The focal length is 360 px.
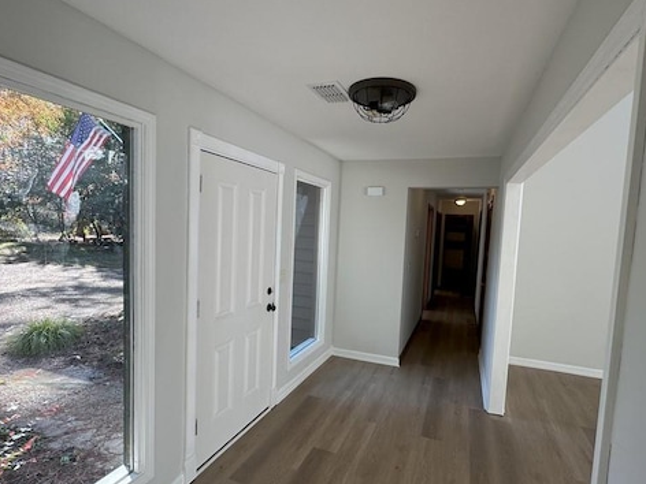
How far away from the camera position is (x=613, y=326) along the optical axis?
2.65 feet

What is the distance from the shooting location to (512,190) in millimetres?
2968

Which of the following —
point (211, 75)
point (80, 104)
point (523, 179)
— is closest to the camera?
point (80, 104)

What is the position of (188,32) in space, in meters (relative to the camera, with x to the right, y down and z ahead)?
(-0.57, -0.90, 1.60)

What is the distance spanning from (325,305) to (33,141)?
10.3ft

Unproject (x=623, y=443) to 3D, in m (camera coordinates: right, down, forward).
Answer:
(0.65, 0.43, 0.74)

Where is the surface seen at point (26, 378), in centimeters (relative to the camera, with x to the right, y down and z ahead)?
(-115, 54, 143)

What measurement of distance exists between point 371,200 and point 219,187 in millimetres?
2203

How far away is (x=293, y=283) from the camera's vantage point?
3515 mm

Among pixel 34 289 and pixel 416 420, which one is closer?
pixel 34 289

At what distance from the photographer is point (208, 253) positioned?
7.50ft

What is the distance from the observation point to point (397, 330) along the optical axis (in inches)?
161

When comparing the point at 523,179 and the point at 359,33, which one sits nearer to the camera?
the point at 359,33

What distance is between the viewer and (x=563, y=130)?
5.01ft

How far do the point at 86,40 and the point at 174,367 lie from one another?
5.25 ft

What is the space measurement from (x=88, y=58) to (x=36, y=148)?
43 centimetres

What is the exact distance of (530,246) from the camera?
428 centimetres

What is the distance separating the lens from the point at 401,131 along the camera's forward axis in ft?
9.65

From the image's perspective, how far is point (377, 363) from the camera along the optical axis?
13.6 ft

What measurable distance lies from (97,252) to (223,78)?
114 centimetres

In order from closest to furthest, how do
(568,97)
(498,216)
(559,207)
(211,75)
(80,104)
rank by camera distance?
(568,97) < (80,104) < (211,75) < (498,216) < (559,207)

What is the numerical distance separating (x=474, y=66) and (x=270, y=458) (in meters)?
2.62

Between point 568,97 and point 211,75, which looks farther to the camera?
point 211,75
